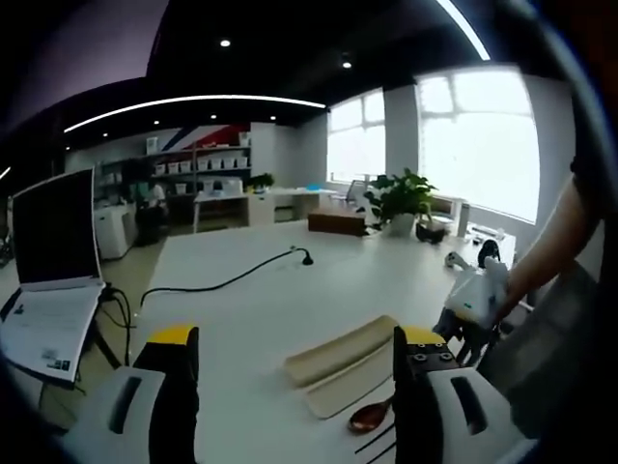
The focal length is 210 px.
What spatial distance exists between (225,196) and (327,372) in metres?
3.13

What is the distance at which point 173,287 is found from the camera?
1.646 ft

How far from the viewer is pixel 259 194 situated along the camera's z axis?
3036 mm

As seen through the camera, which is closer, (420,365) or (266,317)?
(420,365)

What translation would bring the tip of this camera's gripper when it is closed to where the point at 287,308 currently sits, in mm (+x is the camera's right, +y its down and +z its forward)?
(-38, 122, 335)

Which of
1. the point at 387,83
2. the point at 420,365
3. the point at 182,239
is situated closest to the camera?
the point at 420,365

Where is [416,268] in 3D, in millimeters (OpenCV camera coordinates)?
(410, 120, 661)

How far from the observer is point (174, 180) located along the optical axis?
4.63 meters

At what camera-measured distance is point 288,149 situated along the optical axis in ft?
19.68

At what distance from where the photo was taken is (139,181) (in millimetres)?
2985

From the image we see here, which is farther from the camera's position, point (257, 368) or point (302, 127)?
point (302, 127)

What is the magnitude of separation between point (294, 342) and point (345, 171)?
427.5 cm

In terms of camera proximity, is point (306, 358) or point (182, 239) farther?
point (182, 239)

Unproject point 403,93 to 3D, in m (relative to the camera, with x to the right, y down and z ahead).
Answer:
(1.591, -2.284, 2.422)

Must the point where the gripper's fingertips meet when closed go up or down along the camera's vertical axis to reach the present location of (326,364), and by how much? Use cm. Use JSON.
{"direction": "down", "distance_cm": 16.4}

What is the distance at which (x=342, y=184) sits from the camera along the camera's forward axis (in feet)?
14.24

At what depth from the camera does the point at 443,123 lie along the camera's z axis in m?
2.03

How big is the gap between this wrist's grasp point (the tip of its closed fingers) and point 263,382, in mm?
236

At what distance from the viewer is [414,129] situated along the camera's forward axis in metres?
2.44

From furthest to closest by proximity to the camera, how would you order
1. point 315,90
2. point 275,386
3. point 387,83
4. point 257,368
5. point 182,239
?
point 315,90, point 387,83, point 182,239, point 257,368, point 275,386

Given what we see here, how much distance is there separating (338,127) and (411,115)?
2.14 m

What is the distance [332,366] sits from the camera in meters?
0.28

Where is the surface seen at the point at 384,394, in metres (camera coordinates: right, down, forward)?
(0.124, 0.246, 0.226)

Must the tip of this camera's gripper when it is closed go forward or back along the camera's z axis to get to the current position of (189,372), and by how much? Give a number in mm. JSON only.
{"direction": "back", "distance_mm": 65}

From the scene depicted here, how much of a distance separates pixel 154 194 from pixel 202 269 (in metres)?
4.07

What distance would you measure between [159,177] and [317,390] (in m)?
6.10

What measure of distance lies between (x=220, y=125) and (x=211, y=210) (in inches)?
102.61
